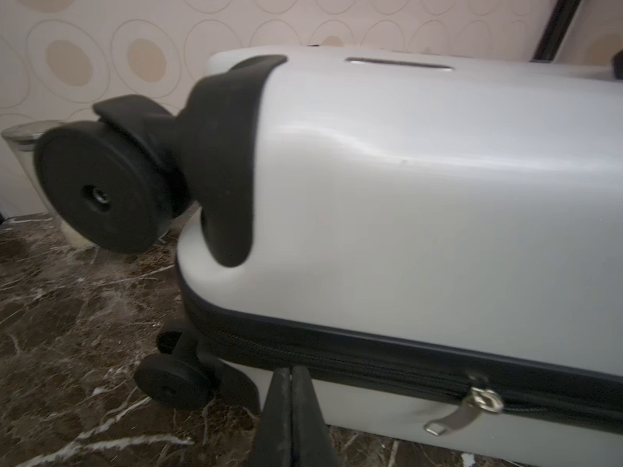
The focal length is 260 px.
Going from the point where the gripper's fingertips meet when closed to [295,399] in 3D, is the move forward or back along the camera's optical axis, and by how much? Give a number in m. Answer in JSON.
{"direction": "back", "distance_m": 0.019}

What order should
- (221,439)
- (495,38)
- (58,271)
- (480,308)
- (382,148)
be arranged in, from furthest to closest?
1. (495,38)
2. (58,271)
3. (221,439)
4. (480,308)
5. (382,148)

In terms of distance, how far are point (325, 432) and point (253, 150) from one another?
75mm

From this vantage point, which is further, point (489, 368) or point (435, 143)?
point (489, 368)

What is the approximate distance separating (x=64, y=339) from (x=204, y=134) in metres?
0.304

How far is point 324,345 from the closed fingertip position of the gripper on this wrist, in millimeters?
28

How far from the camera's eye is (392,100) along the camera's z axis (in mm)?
91

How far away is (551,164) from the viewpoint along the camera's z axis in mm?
82

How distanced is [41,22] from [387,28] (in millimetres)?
578

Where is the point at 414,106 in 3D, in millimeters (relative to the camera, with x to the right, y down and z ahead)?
(34, -40, 90)

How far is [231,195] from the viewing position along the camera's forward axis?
0.296 ft

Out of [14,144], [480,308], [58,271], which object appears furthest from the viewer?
[58,271]

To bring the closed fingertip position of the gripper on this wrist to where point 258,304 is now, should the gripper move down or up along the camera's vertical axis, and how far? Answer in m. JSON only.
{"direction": "up", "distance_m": 0.021}

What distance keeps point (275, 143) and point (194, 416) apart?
0.738 ft

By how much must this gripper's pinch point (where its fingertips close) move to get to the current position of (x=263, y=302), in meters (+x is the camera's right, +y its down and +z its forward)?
(-0.013, -0.022, 0.018)

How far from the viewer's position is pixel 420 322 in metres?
0.110

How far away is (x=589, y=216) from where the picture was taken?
8.5cm

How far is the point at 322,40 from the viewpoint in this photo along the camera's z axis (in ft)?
1.642

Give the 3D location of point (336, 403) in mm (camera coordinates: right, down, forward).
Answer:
(15, 100, 167)

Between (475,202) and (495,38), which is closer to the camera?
(475,202)

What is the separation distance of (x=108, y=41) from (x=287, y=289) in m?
0.514

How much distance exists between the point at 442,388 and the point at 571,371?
0.158ft

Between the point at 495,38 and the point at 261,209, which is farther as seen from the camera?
the point at 495,38

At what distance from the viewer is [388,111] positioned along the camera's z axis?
88mm

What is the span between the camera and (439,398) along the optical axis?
129mm

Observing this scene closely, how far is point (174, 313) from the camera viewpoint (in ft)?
0.919

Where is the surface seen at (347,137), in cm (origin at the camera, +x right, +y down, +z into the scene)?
(1.1, -2.7, 8.1)
